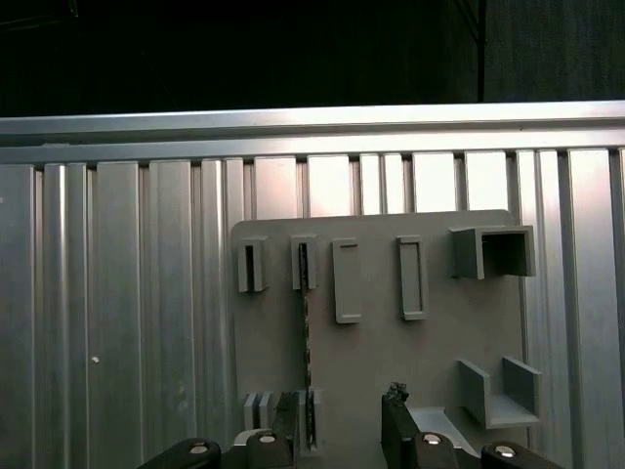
For this image, determine the depth of the surface at column 145, row 327. A rough figure will do.
Answer: About 28 centimeters.
40 centimeters — is the grey holder plate seen at column 376, row 371 closer than that to the camera? Return a boolean.
Answer: True
Check which of the surface at column 356, row 205 and the surface at column 377, row 83 is farther from the camera.
Answer: The surface at column 377, row 83.
Give the depth of the surface at column 237, row 152 relative to the camera. A rough figure will do.
Answer: About 29 centimeters.
If you measured straight from the grey holder plate seen at column 376, row 371 to the surface at column 356, row 205 with a ruler, what would you get? A rough figure will do.
Answer: About 12 centimeters.
what is distance between the surface at column 237, row 152 and the surface at column 145, row 327
A rough figure will do.
Answer: About 15 centimeters.
